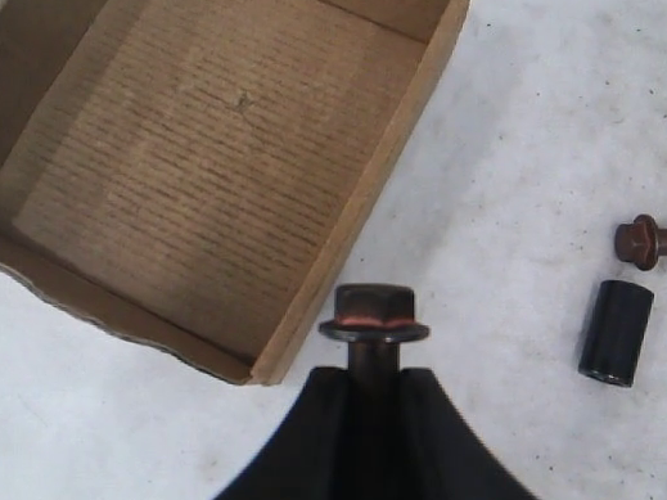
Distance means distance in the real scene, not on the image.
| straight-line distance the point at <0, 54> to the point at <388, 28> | 14.8 centimetres |
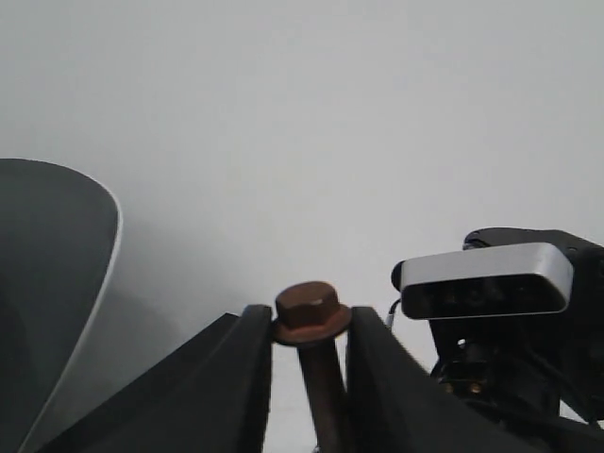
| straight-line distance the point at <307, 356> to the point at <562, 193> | 59.0 centimetres |
